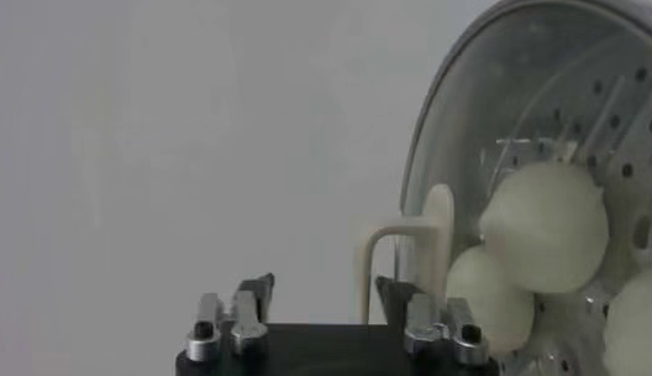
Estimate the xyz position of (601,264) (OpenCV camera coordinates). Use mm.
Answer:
(149, 41, 223)

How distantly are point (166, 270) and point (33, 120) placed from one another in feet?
0.776

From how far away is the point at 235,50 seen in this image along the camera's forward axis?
0.478m

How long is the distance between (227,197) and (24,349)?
0.322 meters

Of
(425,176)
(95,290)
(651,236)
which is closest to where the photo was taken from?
(651,236)

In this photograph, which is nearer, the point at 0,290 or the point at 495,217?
the point at 495,217

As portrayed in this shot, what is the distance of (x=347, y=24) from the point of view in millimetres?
489

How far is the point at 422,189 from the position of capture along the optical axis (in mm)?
311

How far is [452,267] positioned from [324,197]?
244 millimetres

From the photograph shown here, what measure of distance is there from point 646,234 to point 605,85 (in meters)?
0.082

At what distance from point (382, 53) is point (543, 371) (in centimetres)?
37.1

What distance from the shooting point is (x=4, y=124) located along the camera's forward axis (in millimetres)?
460

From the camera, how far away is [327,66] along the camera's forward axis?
492 mm

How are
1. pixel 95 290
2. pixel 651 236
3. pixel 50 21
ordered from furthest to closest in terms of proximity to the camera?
1. pixel 95 290
2. pixel 50 21
3. pixel 651 236

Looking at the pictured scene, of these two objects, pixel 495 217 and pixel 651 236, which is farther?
pixel 495 217

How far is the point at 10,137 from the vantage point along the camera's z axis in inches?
18.22

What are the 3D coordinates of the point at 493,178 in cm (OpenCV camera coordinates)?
(12.0, -0.7, 29.6)

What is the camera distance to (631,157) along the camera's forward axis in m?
0.207

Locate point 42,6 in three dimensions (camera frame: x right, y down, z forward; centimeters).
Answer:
(-32.7, -20.8, 45.0)

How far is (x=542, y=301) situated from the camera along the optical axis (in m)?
0.267

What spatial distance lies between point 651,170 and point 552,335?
118 mm

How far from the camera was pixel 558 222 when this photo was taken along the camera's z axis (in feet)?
0.738

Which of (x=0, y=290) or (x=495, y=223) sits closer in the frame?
(x=495, y=223)
